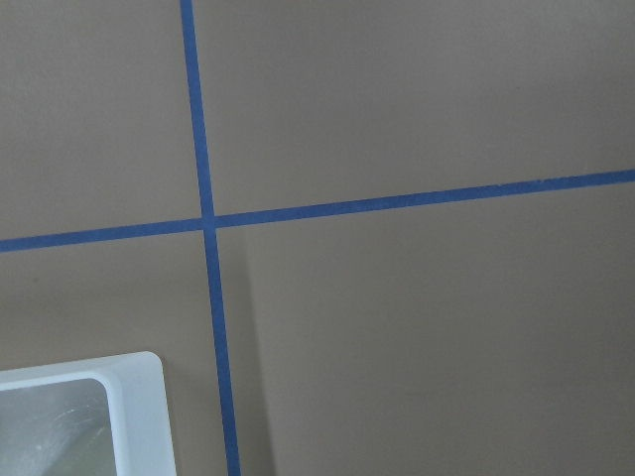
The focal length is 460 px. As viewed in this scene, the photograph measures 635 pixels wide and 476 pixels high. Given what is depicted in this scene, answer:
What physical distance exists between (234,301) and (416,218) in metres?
0.158

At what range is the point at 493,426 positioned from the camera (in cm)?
36.2

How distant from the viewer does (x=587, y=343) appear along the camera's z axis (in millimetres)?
362

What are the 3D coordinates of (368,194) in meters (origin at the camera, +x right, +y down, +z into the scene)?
(0.040, -0.036, 0.367)

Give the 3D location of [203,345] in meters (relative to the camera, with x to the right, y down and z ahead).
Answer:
(-0.090, 0.083, 0.365)

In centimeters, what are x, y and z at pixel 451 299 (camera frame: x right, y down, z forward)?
(10.6, 4.7, 36.4)

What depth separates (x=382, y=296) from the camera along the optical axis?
0.365 metres

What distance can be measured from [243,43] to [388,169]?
154 millimetres

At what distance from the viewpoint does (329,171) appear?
14.46 inches

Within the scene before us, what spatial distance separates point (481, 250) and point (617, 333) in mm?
125

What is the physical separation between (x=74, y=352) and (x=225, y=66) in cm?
25.8

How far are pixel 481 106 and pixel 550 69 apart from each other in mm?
62

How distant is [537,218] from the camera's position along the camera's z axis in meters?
0.364

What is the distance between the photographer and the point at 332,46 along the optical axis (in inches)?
14.54

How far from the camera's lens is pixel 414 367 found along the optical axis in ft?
1.193

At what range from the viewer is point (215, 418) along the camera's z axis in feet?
1.195

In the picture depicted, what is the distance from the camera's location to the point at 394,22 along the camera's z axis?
1.211 feet

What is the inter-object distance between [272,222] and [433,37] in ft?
0.643
